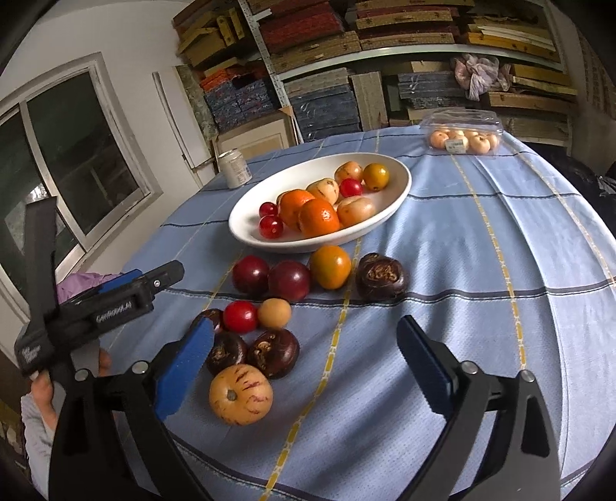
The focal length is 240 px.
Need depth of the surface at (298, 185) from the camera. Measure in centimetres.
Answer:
40.4 centimetres
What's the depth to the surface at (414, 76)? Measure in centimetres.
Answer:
90.4 centimetres
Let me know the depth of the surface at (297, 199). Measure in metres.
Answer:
0.268 metres
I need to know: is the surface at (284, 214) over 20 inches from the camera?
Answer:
Nope
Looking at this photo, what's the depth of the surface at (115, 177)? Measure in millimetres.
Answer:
1059 millimetres
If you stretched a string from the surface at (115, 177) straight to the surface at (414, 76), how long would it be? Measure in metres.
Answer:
1.839 metres
